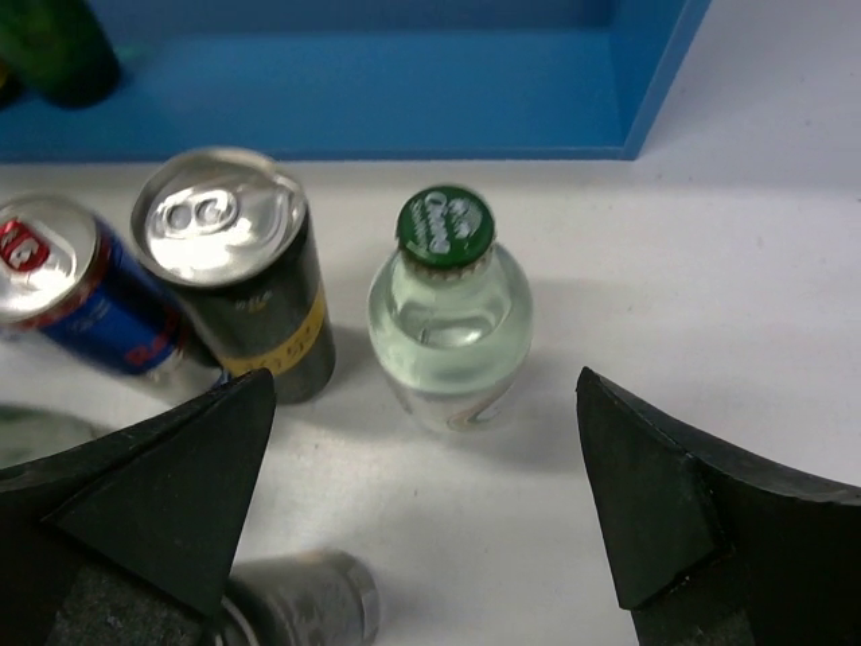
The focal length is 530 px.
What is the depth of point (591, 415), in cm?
13.4
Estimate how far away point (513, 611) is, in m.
0.258
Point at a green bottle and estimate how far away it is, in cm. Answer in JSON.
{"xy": [55, 46], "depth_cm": 32.9}
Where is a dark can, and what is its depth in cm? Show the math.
Pixel: (222, 232)
Edge pixels: (191, 318), (311, 223)
Size in pixels = √((311 − 191)² + (318 − 223)²) = 153 px
Actual size ≈ 5.4 cm
Depth = focal length × actual size ÷ size in pixels = 530 × 5.4 ÷ 153 = 18.7 cm
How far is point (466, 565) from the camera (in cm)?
26.6
